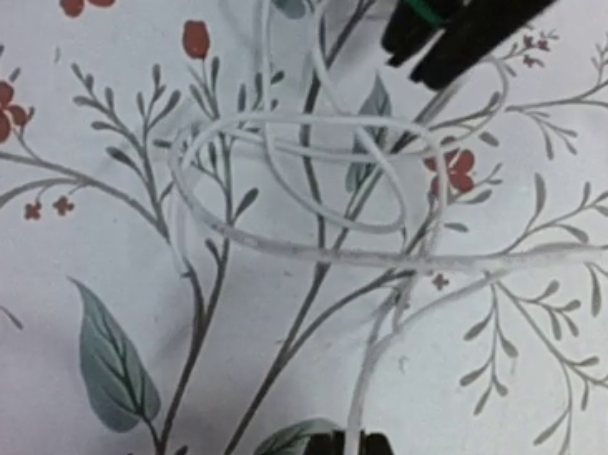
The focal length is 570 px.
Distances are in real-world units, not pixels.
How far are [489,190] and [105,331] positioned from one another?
0.094 m

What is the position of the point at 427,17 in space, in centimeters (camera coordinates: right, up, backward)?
(2.1, 3.5, -8.9)

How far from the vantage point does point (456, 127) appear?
0.134 metres

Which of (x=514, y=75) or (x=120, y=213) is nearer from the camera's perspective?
(x=120, y=213)

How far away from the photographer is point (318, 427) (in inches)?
4.64

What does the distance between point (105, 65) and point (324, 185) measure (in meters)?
0.055

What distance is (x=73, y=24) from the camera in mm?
113

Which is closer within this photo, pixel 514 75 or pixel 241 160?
pixel 241 160

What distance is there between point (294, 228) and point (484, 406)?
0.063m

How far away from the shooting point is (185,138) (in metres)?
0.117

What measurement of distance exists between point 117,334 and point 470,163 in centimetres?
9.1

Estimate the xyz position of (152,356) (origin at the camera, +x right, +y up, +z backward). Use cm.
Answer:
(-3.1, -2.6, -11.1)

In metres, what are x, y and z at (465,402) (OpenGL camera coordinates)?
(0.038, -0.042, -0.127)

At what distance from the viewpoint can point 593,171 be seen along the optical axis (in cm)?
14.4

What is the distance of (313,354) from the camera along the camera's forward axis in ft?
0.392

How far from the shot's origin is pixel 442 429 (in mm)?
125

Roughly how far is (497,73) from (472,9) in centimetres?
6.4

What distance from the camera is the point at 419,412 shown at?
0.406 ft

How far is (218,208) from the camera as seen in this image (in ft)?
0.386

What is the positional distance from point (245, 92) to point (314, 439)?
0.241ft

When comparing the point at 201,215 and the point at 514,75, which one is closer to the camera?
the point at 201,215
